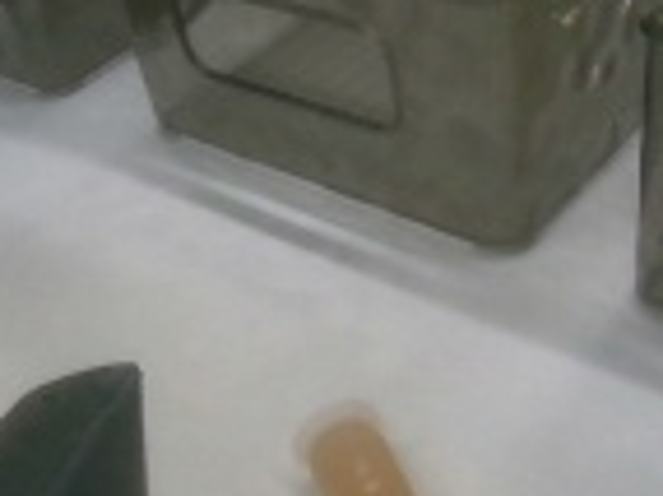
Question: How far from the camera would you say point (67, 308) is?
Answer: It's roughly 29.5 centimetres from the lens.

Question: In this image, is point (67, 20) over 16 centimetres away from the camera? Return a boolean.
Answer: True

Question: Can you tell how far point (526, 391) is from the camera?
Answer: Somewhere near 24.2 centimetres.

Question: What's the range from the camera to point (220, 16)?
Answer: It's roughly 30.7 centimetres from the lens.

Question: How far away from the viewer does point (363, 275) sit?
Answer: 28.5 centimetres or so.

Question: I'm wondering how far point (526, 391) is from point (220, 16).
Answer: About 14.5 centimetres apart.

